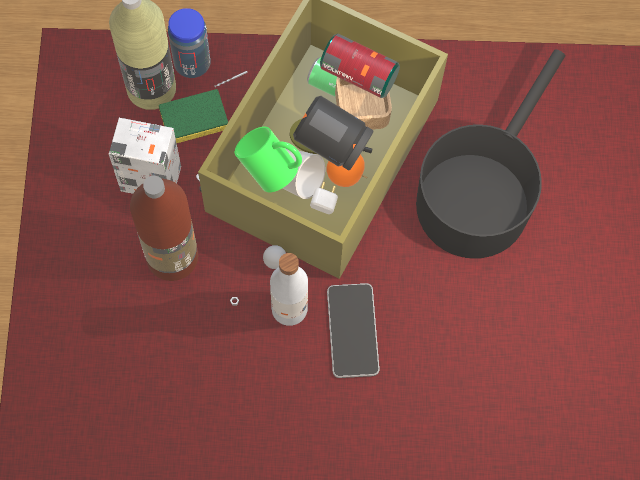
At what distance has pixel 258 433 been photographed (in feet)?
6.973

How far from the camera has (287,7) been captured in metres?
3.425

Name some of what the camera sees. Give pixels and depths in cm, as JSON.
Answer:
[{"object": "charger", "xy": [324, 200], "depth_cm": 220.0}, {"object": "sponge", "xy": [194, 115], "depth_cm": 229.3}]

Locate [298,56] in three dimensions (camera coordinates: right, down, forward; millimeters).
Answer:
(-38, -324, 2326)

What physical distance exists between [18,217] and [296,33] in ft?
4.040

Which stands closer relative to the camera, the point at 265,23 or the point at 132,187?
the point at 132,187

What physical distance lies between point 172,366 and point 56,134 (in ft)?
1.547

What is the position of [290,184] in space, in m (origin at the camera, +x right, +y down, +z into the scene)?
(-0.049, -0.092, 2.184)

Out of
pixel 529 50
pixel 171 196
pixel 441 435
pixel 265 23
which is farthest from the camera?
pixel 265 23

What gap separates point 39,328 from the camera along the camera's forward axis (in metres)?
2.181

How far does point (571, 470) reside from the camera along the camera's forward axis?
6.932ft

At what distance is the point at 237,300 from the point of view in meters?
2.196

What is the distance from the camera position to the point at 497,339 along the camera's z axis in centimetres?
218.7

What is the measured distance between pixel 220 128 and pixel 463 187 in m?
0.435

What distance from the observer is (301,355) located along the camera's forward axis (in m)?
2.172

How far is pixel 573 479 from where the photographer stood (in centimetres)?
210.8

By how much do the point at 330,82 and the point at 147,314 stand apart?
20.17 inches

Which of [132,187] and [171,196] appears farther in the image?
[132,187]
